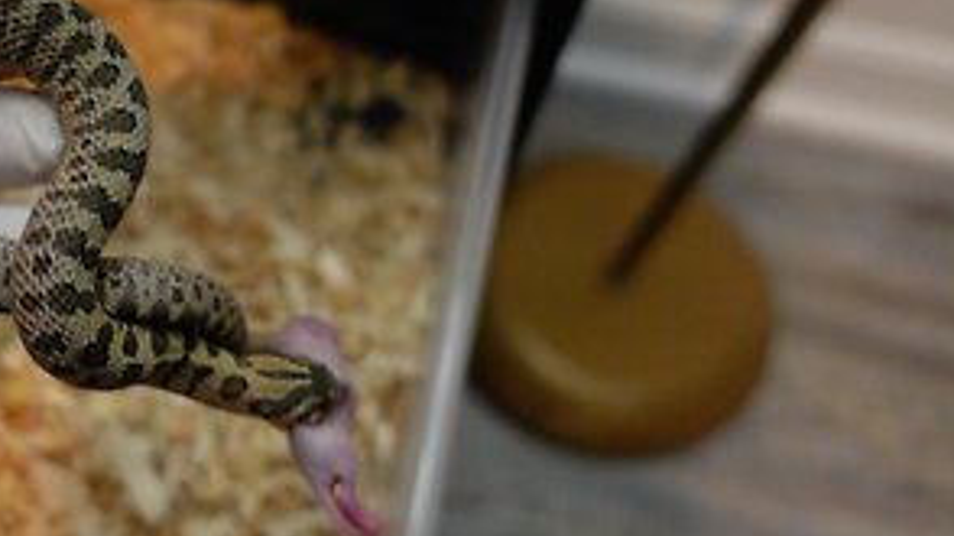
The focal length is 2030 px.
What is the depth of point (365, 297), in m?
1.437
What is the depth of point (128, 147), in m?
1.083
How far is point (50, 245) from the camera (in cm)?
106.9
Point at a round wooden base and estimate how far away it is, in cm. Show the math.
Location: (624, 326)
Endpoints: (507, 212), (728, 417)
Apparent size = sqrt((728 - 507)^2 + (417 - 212)^2) = 301 px
Real size: about 24.0 cm
Depth = focal length * real size / apparent size = 2030 * 24.0 / 301 = 161.9 cm
